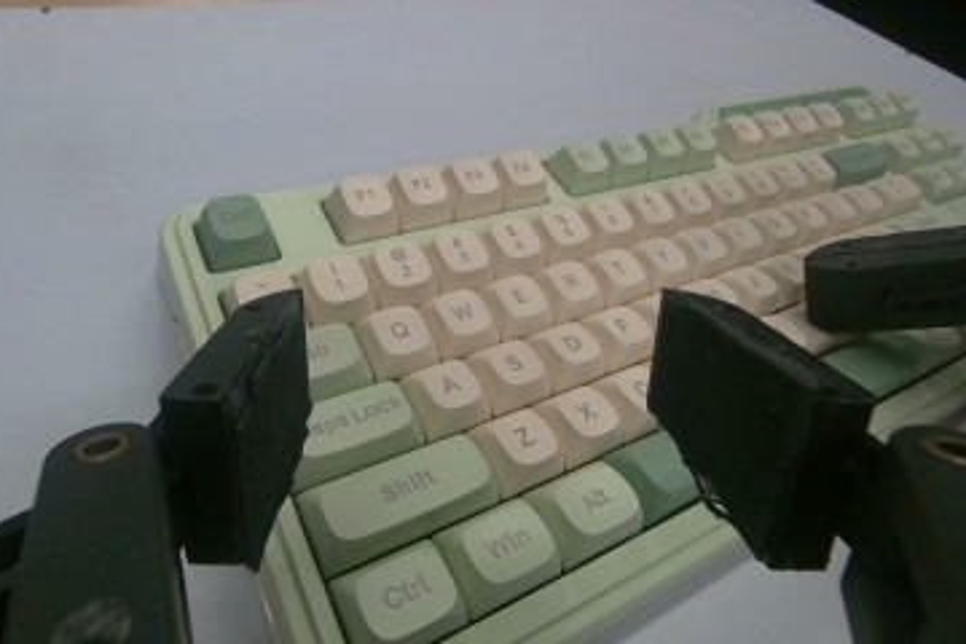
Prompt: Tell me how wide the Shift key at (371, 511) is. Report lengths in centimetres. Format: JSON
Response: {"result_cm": 1.6}

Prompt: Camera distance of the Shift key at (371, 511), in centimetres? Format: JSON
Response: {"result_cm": 11.6}

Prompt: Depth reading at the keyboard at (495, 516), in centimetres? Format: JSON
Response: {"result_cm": 12.1}

